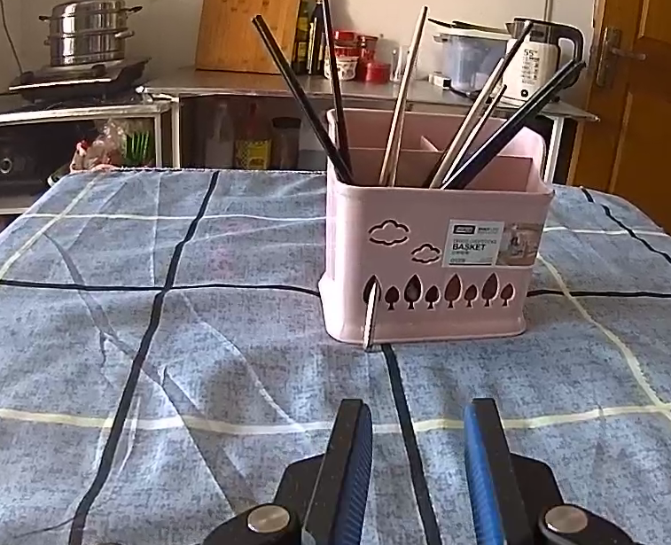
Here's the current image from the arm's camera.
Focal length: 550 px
Give me the depth of the spot at pixel (131, 314).

Around 0.38 m.

Answer this for the image: the spot at pixel (620, 28) closer to the camera than the spot at pixel (441, 295)? Reply YES or NO.

NO.

Give me the depth of the spot at pixel (525, 355).

Around 0.35 m.

What's the distance from my viewpoint to the spot at pixel (159, 111)?

Around 1.24 m.

